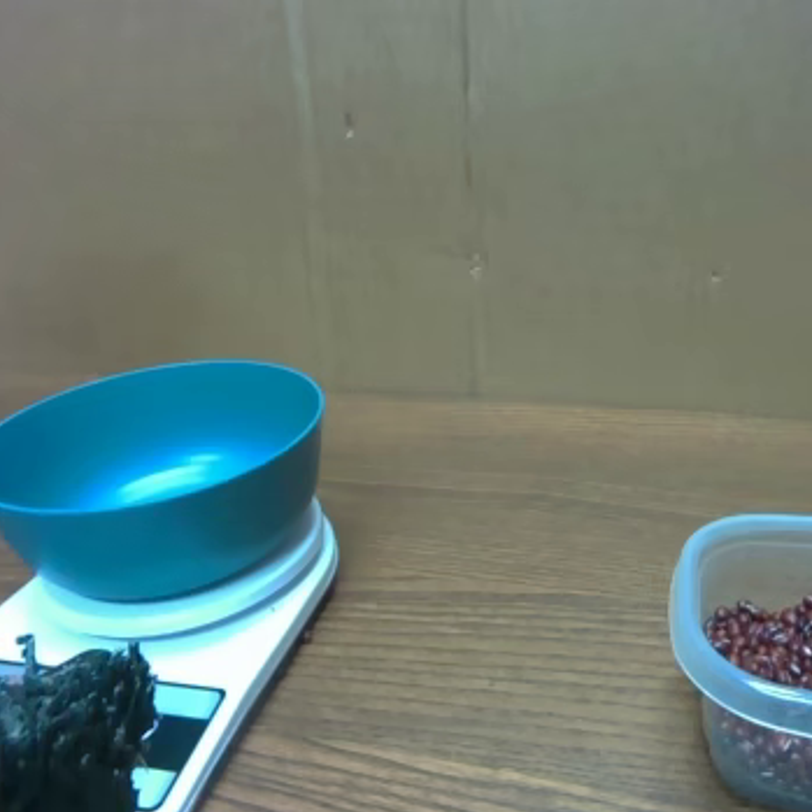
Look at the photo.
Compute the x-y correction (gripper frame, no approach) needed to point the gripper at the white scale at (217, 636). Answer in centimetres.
left: 14.2 / down: 16.8
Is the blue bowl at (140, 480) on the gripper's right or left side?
left
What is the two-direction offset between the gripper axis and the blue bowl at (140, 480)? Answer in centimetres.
left: 22.4 / down: 14.6
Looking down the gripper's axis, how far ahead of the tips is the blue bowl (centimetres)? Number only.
31.1
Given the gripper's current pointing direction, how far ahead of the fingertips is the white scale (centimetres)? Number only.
20.3
